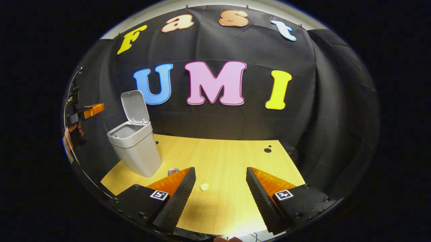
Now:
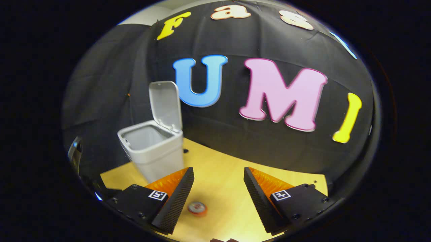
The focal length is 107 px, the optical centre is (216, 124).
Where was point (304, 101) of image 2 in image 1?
[229, 84]
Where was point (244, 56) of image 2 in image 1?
[184, 61]
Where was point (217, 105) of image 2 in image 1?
[170, 100]
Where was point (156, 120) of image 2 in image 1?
[130, 120]
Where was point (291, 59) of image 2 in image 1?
[217, 57]
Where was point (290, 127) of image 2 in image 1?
[225, 104]
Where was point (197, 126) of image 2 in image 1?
[159, 118]
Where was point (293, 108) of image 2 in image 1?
[223, 90]
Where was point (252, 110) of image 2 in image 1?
[194, 98]
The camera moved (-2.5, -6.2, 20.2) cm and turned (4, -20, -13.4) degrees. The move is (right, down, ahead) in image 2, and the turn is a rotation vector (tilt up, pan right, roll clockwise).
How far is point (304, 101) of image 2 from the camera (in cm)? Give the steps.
Match in image 1: (229, 84)
Lens distortion: too large to triangulate
Depth: about 31.4 cm
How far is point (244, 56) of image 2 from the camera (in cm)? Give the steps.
Match in image 1: (184, 61)
Lens distortion: too large to triangulate
Depth: about 37.4 cm
